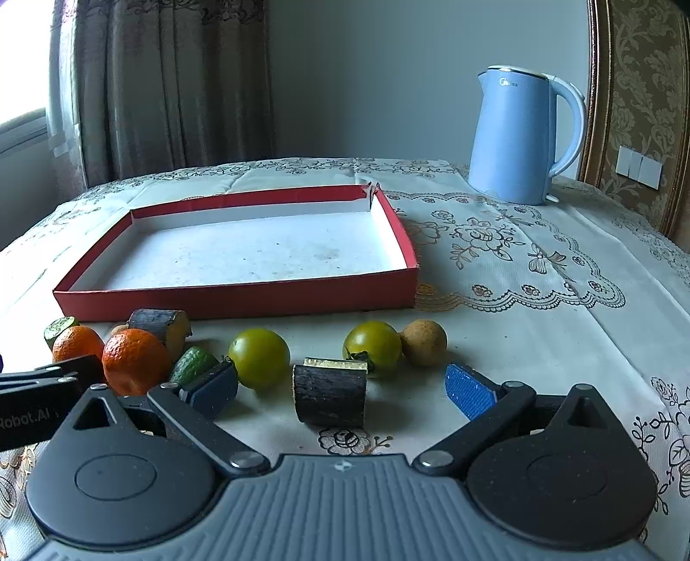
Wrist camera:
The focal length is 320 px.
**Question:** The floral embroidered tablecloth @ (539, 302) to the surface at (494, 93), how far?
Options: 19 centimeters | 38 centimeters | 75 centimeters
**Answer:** 38 centimeters

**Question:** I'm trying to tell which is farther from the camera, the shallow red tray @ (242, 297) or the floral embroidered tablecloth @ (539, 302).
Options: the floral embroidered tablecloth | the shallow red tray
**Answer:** the floral embroidered tablecloth

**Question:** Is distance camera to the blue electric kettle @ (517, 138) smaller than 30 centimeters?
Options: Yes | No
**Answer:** No

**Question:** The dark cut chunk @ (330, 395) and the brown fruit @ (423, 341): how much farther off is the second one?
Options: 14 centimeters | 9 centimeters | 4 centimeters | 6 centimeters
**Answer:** 4 centimeters

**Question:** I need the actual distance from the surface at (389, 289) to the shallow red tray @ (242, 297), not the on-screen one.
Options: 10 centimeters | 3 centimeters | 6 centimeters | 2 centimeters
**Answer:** 10 centimeters

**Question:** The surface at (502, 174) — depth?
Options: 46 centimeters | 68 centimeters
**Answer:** 46 centimeters

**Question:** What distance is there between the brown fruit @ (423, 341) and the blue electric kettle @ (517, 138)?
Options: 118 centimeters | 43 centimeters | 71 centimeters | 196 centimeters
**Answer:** 43 centimeters

